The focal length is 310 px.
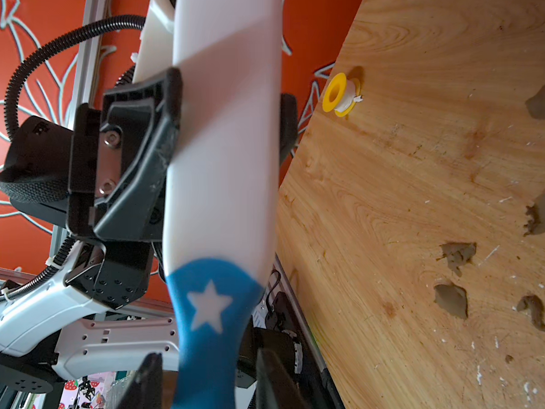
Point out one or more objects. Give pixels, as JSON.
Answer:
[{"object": "brush", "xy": [223, 140]}]

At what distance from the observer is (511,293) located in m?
0.266

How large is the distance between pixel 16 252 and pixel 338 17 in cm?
80.7

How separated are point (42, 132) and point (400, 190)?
0.356m

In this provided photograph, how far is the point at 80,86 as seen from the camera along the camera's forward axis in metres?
0.486

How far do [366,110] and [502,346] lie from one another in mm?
302

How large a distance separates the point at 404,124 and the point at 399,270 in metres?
0.159

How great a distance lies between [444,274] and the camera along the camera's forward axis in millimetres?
313

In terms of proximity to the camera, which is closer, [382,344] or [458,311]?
[458,311]

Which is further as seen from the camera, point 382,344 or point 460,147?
point 382,344

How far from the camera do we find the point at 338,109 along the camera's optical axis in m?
0.507

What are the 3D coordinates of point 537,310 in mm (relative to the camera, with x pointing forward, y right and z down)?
(249, 172, 65)

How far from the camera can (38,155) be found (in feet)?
0.545

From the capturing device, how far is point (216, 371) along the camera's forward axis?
0.079 metres

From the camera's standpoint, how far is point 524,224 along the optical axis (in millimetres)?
270

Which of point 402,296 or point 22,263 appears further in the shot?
point 22,263

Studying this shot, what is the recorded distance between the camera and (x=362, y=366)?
0.366 meters

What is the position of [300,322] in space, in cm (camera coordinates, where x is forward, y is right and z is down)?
(48.8, 3.6, 16.5)
